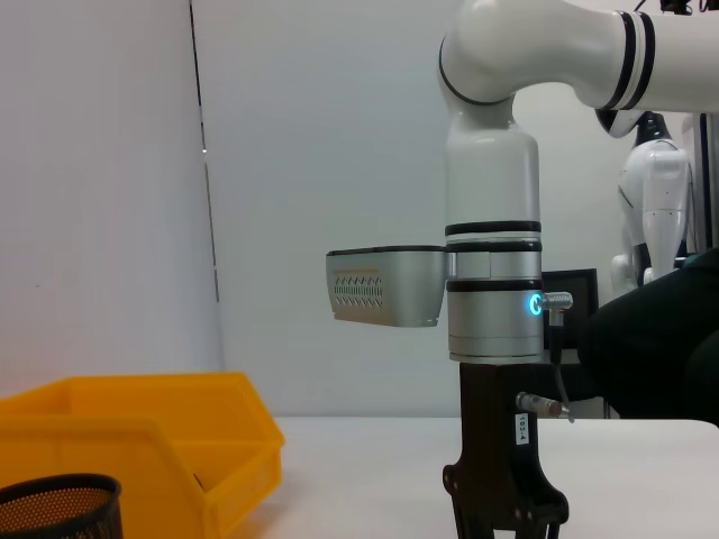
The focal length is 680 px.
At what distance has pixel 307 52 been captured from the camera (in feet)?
2.827

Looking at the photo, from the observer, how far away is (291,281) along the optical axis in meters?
0.889

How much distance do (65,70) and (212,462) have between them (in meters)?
0.400

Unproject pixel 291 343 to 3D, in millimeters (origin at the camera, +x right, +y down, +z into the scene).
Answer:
(-79, 93, 896)

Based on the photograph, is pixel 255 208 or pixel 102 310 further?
pixel 255 208

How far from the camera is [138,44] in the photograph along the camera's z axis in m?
0.785

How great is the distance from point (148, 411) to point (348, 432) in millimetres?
269

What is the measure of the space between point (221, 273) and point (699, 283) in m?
0.780

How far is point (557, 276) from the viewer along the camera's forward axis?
267.2 cm

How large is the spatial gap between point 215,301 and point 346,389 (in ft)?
0.699

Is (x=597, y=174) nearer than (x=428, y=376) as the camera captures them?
No

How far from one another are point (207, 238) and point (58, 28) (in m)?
0.323

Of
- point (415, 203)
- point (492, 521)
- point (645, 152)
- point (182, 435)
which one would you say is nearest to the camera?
point (492, 521)

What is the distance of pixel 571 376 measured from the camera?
2400 mm

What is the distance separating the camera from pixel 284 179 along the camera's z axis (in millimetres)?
881

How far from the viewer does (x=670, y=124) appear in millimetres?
2330

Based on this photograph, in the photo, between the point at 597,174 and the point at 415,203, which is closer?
the point at 415,203

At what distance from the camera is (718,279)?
1.137m

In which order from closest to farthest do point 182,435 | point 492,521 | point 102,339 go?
point 492,521 < point 182,435 < point 102,339

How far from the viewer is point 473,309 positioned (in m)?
0.414

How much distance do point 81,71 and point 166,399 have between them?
0.342m

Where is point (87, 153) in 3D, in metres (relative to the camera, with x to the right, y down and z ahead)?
(-0.266, -0.120, 0.692)

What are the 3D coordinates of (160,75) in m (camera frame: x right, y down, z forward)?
(-0.229, -0.235, 0.823)
